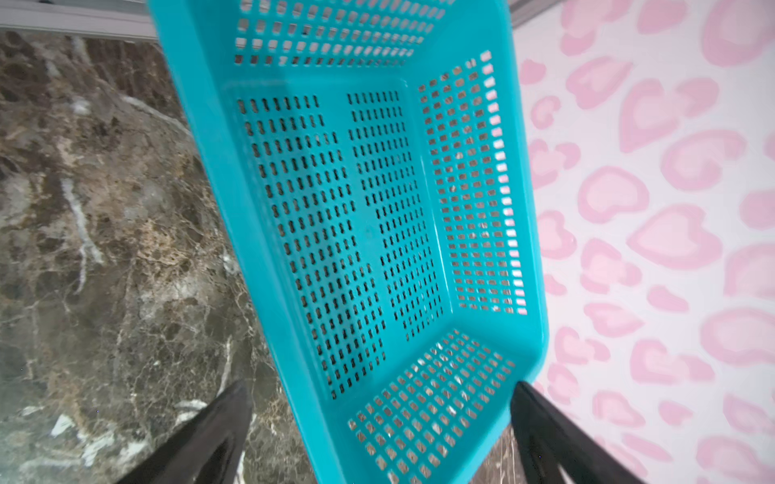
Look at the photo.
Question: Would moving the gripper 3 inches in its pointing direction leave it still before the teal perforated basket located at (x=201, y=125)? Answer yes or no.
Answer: no

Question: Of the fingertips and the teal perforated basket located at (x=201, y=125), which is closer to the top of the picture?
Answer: the teal perforated basket located at (x=201, y=125)

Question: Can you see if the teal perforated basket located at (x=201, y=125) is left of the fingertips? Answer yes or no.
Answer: yes

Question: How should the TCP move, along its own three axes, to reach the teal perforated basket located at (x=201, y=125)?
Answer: 2.6 inches to the left, 3.1 inches up, 2.0 inches forward

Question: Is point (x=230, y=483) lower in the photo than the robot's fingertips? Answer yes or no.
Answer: yes

